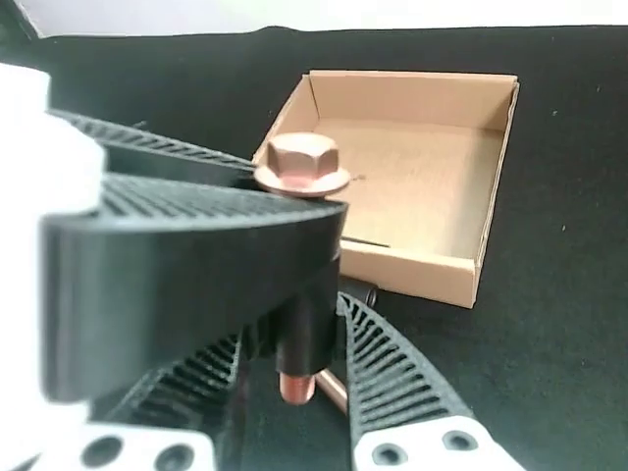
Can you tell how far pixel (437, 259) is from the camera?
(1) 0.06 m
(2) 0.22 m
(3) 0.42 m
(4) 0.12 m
(2)
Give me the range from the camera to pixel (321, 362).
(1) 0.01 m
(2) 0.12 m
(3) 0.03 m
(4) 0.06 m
(2)
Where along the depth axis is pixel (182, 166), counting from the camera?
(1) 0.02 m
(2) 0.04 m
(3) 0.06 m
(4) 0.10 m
(4)
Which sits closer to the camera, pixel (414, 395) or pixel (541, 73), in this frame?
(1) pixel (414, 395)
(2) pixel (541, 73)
(1)
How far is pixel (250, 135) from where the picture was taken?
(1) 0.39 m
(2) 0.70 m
(1)
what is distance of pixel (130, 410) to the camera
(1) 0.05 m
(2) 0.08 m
(2)
